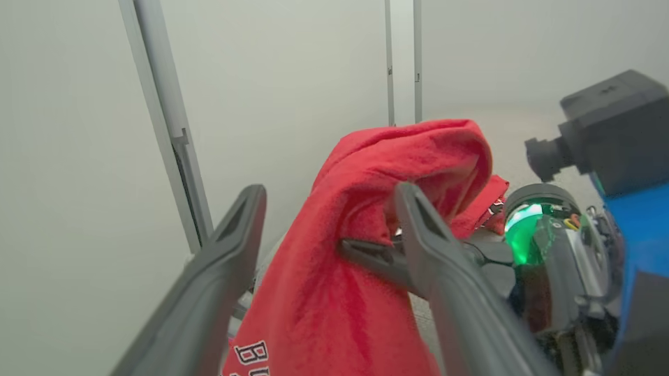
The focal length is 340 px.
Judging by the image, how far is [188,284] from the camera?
0.073m

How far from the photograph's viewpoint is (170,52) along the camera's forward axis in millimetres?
612

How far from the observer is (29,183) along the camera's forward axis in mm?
462

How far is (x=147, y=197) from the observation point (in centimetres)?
62.3

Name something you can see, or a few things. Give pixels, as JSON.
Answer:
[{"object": "jersey", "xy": [348, 319]}]

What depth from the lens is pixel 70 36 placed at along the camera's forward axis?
0.475m

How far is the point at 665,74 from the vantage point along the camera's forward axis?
2.965 feet

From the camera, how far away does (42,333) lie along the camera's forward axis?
1.646 feet

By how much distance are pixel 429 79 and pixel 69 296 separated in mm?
1300

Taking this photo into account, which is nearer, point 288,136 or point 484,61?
point 288,136

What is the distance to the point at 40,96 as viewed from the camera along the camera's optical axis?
0.457 m

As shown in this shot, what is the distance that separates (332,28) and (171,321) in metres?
1.116

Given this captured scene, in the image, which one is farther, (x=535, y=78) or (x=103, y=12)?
(x=535, y=78)

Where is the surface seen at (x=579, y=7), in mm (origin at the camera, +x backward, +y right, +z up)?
(-952, 736, 543)

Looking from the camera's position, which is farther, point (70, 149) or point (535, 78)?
point (535, 78)

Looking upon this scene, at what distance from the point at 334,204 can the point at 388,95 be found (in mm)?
1398

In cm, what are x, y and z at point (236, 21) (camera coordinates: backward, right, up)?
(-72.6, -21.5, 36.8)

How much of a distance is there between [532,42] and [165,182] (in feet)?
3.809
